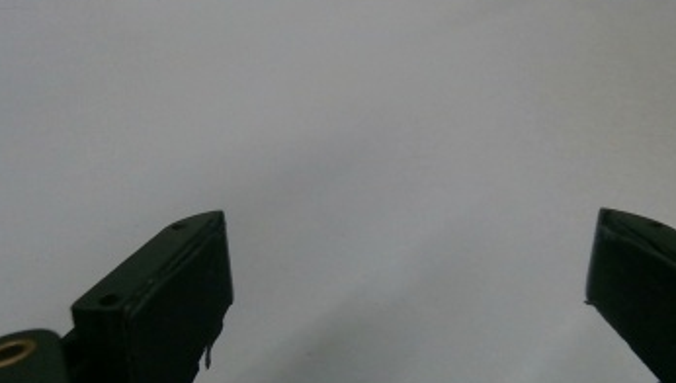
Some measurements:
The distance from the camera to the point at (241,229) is 15.9 centimeters.
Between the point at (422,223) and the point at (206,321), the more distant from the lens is the point at (422,223).
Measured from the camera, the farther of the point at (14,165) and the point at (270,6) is the point at (270,6).
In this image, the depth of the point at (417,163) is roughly 18.1 centimeters.
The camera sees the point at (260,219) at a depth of 16.2 centimeters.
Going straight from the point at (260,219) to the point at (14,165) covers 10.5 centimeters.
